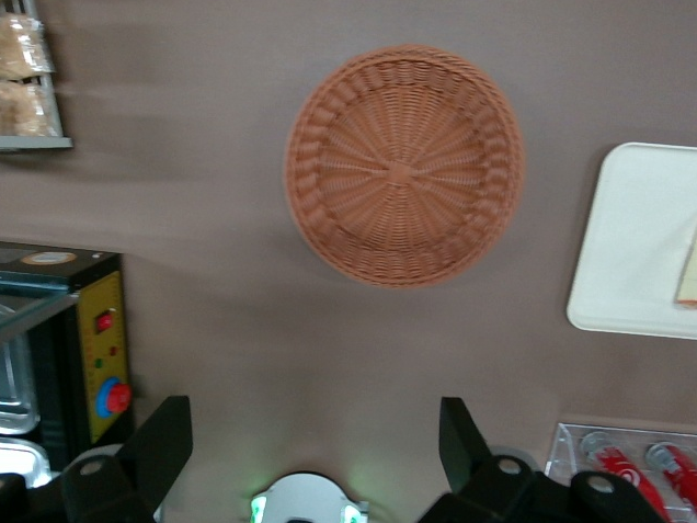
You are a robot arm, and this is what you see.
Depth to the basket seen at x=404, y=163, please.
The basket seen at x=404, y=163 sits about 56.1 centimeters away.

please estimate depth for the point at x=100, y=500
Approximately 9.1 centimeters.

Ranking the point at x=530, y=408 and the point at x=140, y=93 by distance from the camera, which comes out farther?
My answer is the point at x=530, y=408.

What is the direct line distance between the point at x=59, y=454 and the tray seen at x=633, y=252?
It comes to 84.6 centimeters.

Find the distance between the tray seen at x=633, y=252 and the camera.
About 58.9 centimeters.

